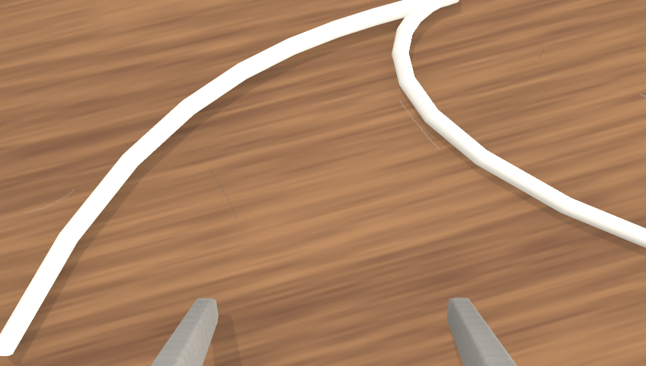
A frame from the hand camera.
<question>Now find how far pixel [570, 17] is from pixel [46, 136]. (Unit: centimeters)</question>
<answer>I get 22.5 centimeters.</answer>
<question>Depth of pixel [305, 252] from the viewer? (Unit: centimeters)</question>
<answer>It's about 13.7 centimeters away.</answer>
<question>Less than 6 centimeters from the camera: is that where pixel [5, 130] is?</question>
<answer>No.</answer>
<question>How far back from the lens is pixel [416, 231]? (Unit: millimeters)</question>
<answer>138 millimeters from the camera.</answer>
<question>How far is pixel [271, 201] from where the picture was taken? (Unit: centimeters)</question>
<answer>Maybe 14.0 centimeters.</answer>
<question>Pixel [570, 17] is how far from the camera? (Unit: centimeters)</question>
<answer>Roughly 15.2 centimeters from the viewpoint.</answer>
